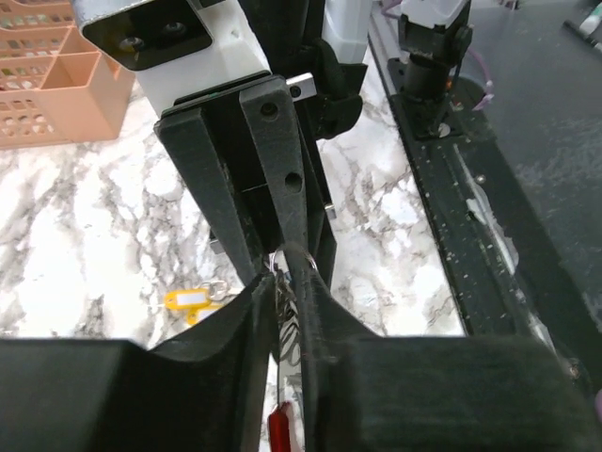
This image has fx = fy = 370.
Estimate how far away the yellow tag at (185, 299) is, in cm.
37.9
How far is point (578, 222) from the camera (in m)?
0.432
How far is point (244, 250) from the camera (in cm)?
17.0
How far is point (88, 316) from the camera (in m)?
0.385
